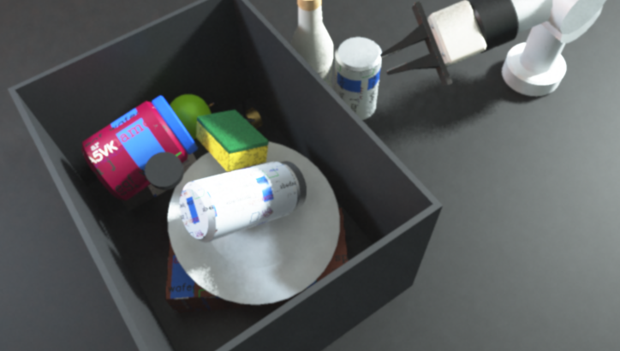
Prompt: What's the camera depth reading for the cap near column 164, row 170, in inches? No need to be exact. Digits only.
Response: 24

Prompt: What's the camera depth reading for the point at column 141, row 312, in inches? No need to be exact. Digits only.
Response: 22

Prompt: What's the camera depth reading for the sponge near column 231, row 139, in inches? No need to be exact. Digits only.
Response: 25

